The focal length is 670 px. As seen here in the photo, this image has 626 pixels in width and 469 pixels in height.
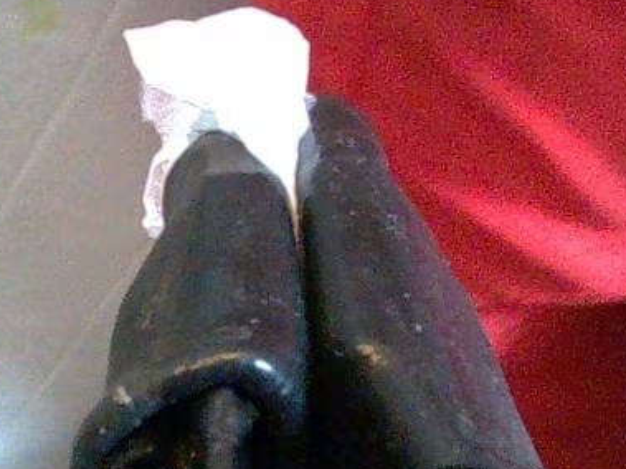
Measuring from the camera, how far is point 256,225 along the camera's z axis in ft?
0.200

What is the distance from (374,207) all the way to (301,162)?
13 millimetres

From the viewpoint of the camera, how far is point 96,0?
0.285m

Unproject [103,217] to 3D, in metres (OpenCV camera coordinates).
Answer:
(-0.125, -0.010, 0.386)

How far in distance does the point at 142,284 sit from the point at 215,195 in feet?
0.037

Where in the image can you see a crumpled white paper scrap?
(225, 80)

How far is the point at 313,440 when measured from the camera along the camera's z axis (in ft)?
0.204

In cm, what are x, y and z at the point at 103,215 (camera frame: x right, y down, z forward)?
(-12.5, -1.1, 38.5)

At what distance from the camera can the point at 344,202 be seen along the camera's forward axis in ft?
0.224

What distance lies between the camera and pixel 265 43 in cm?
8.0

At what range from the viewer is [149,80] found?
0.263ft

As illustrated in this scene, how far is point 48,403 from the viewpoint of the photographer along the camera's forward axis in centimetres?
51.6

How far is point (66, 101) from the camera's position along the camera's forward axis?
318 millimetres
